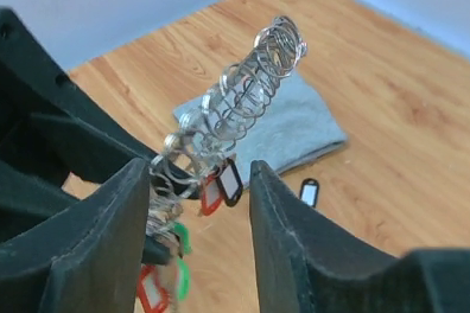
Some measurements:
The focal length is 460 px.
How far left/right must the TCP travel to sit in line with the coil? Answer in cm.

0.3 cm to the right.

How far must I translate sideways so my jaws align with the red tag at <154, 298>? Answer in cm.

2.2 cm to the left.

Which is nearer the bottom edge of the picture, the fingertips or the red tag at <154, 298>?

The red tag at <154, 298>.

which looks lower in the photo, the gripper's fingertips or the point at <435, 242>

The point at <435, 242>.

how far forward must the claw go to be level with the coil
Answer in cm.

Roughly 2.8 cm.

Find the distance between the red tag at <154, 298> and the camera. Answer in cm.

Roughly 20.7 cm.

